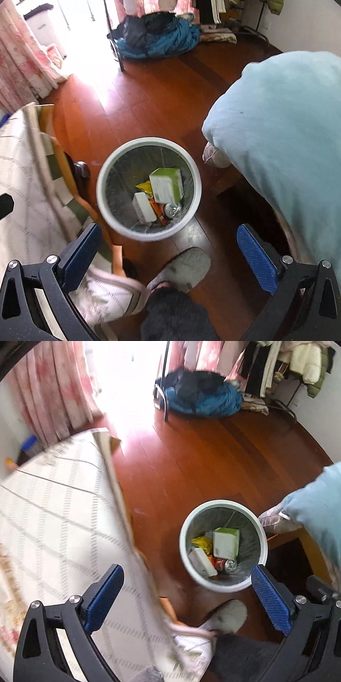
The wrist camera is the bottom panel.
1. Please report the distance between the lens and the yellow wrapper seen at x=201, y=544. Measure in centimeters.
55.6 cm, roughly.
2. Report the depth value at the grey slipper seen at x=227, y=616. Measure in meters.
Maybe 0.469 m.
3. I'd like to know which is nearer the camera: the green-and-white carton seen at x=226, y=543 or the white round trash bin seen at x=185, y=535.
Going with the white round trash bin.
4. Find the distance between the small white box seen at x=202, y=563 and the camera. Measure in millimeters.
490 mm or so.
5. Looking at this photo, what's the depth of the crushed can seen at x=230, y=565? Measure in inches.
Estimated at 18.9 in.
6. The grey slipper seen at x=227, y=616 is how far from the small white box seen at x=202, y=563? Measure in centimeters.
Just about 24.1 cm.
